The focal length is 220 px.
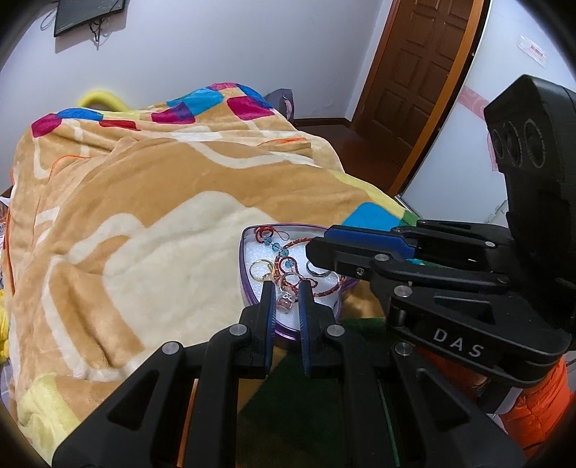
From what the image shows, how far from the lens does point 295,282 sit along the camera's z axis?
0.162 m

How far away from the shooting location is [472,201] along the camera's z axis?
80.6cm

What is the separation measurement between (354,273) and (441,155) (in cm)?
114.2

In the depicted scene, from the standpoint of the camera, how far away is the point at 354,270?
0.107m

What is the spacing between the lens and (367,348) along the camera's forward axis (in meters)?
0.067

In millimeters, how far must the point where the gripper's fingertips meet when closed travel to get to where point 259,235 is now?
67

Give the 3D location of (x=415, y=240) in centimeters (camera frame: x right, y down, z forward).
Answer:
(7.8, 0.5, 11.9)

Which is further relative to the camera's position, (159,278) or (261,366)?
(159,278)

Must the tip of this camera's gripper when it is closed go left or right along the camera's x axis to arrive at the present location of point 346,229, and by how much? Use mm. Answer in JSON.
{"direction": "right", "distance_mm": 37}

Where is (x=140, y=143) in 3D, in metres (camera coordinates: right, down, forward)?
(-0.192, -0.115, 0.226)

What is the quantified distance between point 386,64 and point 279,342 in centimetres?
211.2

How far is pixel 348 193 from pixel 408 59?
72.50 inches

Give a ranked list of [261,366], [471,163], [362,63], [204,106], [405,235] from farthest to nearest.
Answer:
[362,63] > [471,163] > [204,106] > [405,235] > [261,366]

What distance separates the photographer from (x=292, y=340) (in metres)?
0.127

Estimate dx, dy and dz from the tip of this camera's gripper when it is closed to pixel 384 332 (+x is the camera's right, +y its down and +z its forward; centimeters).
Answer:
(7.6, 4.3, 1.9)

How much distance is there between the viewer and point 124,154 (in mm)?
206

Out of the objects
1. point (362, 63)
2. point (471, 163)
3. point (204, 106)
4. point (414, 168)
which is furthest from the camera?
point (362, 63)

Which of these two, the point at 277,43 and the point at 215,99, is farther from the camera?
the point at 277,43

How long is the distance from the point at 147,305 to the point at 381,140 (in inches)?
81.58

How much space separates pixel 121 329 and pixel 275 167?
254 millimetres

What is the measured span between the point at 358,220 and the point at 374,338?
0.140 m

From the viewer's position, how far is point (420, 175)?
1.026 metres

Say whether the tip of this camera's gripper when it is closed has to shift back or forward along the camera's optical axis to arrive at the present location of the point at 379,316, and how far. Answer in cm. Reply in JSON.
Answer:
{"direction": "forward", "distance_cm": 3.5}

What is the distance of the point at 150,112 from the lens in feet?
1.582

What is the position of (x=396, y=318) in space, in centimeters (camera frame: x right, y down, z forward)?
(4.0, 3.2, 7.1)

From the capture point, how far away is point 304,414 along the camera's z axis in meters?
0.109
